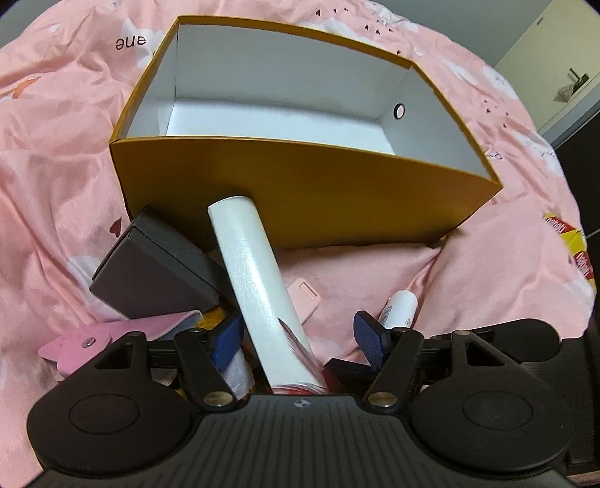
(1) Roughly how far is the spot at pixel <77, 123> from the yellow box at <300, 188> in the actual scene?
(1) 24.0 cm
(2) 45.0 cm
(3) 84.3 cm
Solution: (1)
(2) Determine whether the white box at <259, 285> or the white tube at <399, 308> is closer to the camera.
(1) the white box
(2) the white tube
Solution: (1)
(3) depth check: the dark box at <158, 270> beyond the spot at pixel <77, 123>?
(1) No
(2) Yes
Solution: (1)
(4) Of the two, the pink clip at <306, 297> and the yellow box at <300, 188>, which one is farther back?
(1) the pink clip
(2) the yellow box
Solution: (1)
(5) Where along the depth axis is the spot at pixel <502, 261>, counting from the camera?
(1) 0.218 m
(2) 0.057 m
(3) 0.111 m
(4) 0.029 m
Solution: (1)
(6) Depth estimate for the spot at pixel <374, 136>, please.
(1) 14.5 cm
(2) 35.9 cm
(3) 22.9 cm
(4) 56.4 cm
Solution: (2)
